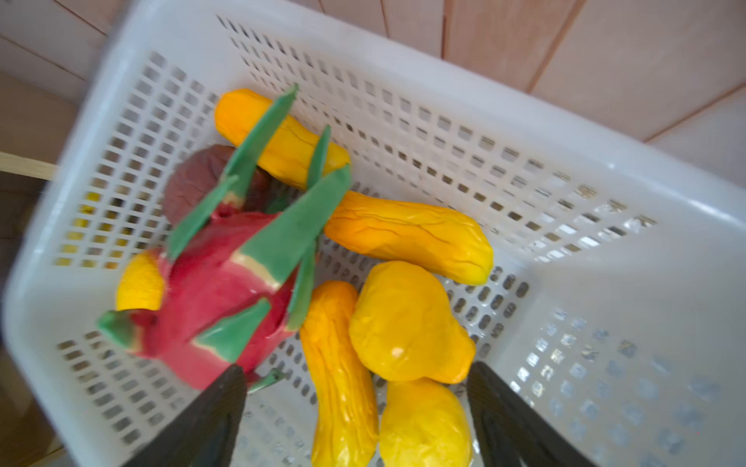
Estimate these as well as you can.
[INFO] width of the yellow toy fruit at pixel (408,336) in scene: 79 millimetres
[INFO] depth order the basket vs the long yellow fruit at pixel (242,107) - farther: The long yellow fruit
[INFO] 3D distance between the basket at pixel (604,318) and the long yellow fruit at pixel (242,107): 255 millimetres
